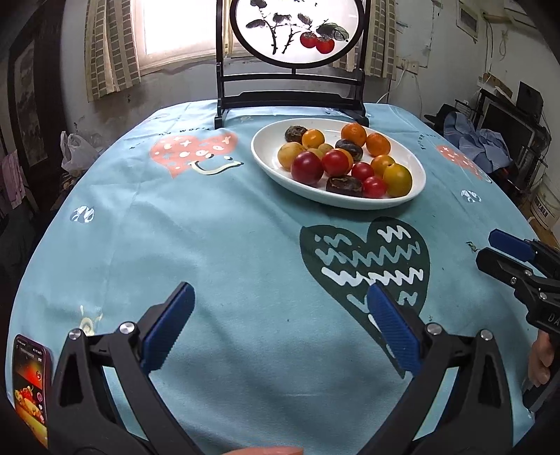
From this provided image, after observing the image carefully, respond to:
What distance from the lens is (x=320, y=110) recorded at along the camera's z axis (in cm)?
54.2

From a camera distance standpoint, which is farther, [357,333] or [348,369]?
[357,333]

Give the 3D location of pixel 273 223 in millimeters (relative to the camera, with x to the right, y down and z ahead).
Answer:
(-6, 2, 216)

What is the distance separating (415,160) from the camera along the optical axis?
28.0cm

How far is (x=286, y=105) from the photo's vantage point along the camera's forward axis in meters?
0.472

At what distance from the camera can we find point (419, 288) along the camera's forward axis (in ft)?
0.544

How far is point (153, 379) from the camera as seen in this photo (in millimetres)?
101

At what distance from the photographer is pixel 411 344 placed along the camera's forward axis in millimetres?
62

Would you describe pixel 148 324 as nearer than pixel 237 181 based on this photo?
Yes

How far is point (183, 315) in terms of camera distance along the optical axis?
9.3 cm

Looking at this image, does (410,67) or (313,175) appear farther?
(410,67)

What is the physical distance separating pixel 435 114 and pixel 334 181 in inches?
57.92

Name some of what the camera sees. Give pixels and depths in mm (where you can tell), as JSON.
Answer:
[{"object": "phone", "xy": [29, 381]}, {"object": "black-framed round painted screen", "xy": [294, 32]}, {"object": "light blue cloth", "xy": [210, 227], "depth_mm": 209}, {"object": "white oval plate", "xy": [269, 143], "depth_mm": 320}]

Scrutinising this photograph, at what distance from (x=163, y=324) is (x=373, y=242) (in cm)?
19.6

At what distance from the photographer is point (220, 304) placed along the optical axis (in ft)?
0.509

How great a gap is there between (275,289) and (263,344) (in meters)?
0.047

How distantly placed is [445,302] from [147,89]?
1365mm

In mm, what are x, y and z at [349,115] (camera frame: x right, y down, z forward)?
(192, -292, 519)
